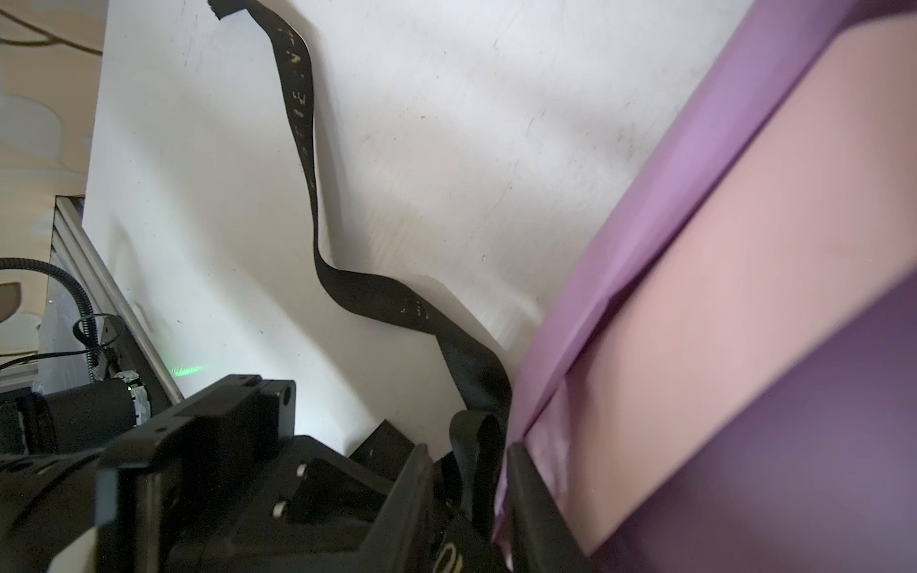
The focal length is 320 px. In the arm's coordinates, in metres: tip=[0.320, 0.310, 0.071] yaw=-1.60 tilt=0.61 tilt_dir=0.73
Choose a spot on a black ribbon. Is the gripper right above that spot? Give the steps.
Black ribbon: at (300, 109)
Spot straight below the gripper: (516, 397)
Offset right in the picture ≈ -0.136 m
Offset up in the picture ≈ 0.143 m
Picture right, in the arm's axes = (cos(yaw), sin(yaw)) = (cos(-1.60), sin(-1.60)) = (-0.029, -1.000)
Picture up, in the arm's axes = (-sin(yaw), cos(yaw)) = (1.000, -0.029)
Move = offset right × picture right + offset up × picture up = -0.136 × (-0.029, -1.000) + 0.143 × (1.000, -0.029) = (0.147, 0.132) m
Goal = tip + move = (0.320, 0.310) + (0.147, 0.132) = (0.467, 0.442) m
Length of the move = √(0.147² + 0.132²) = 0.198 m
Lined up (within 0.02 m)? 0.198 ≥ 0.02, so no
